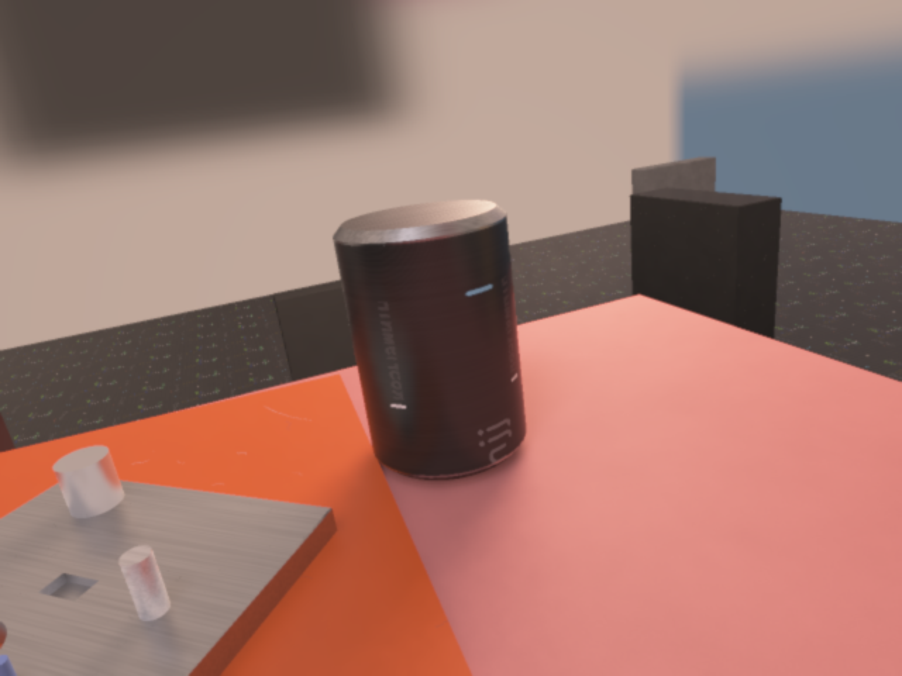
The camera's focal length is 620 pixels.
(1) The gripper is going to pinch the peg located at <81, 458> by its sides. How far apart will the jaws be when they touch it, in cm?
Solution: approx. 2.1cm
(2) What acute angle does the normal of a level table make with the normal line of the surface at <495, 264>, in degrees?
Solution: approx. 90 degrees
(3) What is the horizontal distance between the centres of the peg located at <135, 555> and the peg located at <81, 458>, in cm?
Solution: approx. 8.8cm
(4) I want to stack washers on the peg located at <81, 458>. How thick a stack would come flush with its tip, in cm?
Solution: approx. 2.2cm
